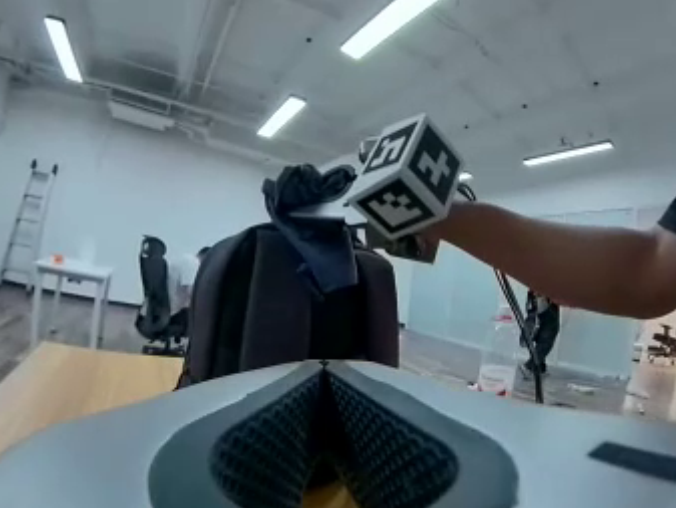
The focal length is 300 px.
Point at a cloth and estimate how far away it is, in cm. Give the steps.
Pixel: (321, 241)
Endpoints: (309, 165), (309, 282)
Size in pixels = 282 - 165 = 117 px
True size ≈ 13.7 cm
Depth = focal length * true size / size in pixels = 300 * 13.7 / 117 = 35.1 cm
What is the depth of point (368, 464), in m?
0.080
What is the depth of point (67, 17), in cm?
258.2
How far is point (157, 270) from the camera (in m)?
2.259
